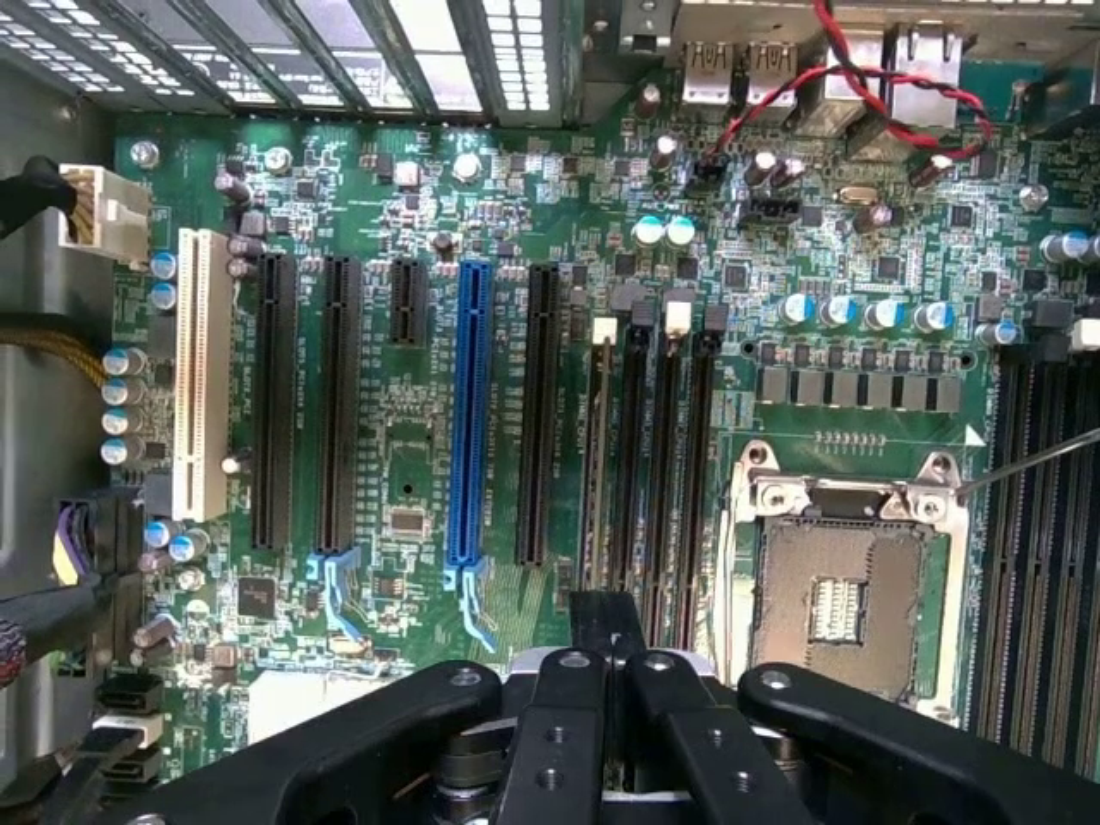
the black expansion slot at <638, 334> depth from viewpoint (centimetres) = 19
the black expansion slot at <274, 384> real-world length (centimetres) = 9
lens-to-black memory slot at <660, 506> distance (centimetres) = 21
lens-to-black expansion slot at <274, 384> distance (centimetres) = 20
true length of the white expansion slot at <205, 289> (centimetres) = 8
